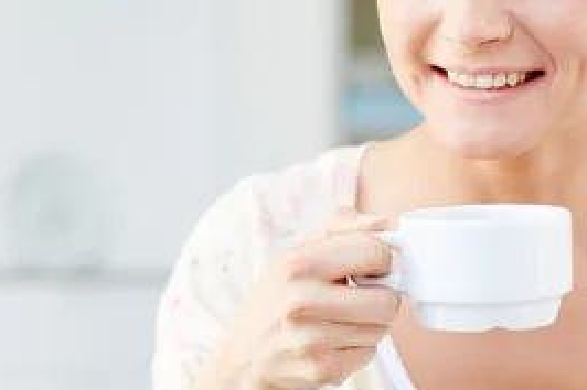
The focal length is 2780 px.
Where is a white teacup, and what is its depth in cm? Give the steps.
Pixel: (482, 265)
Endpoints: (351, 280), (572, 263)
Span in pixels = √((572 − 351)² + (280 − 263)²) = 222 px
Physical span ≈ 11.9 cm
Distance from the camera = focal length × physical span / span in pixels = 2780 × 11.9 / 222 = 149.0 cm
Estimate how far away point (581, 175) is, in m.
1.839
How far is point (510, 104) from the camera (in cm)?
167.0
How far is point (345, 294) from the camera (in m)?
1.520
